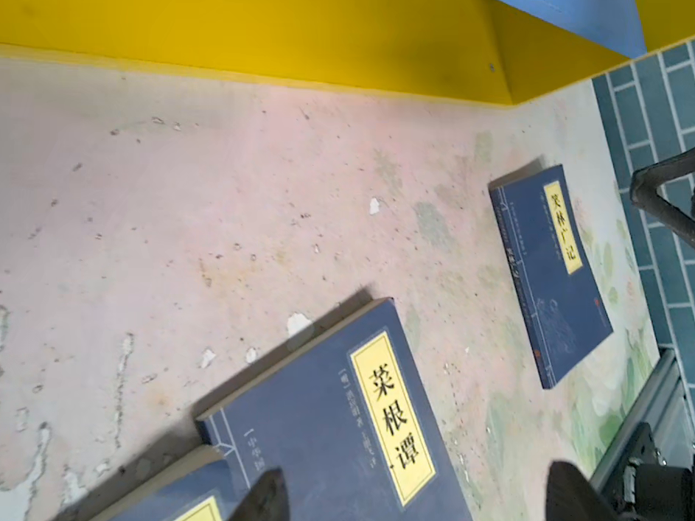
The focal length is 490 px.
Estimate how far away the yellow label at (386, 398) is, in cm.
28.3
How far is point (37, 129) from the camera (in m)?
0.206
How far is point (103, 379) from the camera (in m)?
0.206
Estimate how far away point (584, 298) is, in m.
0.539
